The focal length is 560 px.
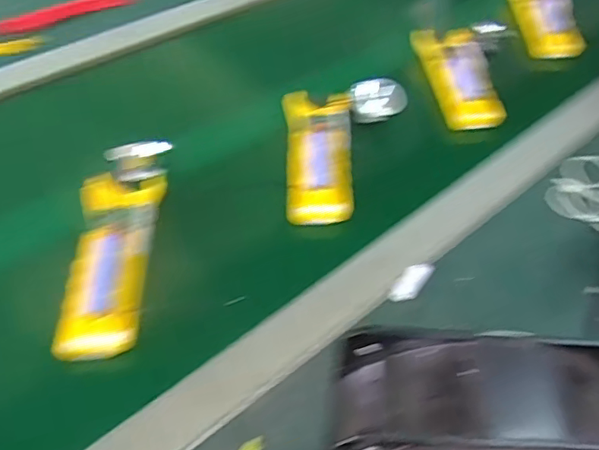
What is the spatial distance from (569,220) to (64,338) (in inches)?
16.60

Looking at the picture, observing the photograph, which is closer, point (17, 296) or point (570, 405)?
point (570, 405)

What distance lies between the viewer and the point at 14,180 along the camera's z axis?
2.153ft

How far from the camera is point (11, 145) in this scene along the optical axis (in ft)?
2.156

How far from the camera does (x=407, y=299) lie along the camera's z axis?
0.429 metres

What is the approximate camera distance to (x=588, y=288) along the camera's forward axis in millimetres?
442

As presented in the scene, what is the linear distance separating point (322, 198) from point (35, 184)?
0.381m

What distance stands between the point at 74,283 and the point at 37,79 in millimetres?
366

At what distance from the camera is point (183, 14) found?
29.16 inches

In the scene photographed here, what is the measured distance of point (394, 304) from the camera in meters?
0.427

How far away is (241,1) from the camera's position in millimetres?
785

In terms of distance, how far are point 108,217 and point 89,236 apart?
2.4 centimetres

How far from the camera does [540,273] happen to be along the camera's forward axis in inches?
17.97

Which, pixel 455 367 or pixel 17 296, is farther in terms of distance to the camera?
pixel 17 296

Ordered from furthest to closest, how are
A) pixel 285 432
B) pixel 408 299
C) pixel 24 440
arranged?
pixel 24 440
pixel 408 299
pixel 285 432

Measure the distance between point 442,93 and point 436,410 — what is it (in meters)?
0.440

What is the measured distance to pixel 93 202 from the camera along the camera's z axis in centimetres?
47.3

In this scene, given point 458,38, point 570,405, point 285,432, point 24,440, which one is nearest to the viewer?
point 570,405

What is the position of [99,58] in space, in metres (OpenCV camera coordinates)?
(-0.248, -0.206, 0.707)

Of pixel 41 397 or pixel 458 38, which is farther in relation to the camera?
pixel 458 38

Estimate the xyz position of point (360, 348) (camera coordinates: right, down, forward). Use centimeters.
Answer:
(2.8, 5.6, 25.4)

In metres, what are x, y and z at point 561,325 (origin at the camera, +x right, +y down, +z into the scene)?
(0.205, 0.079, 0.424)

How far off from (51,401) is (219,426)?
1.060 feet
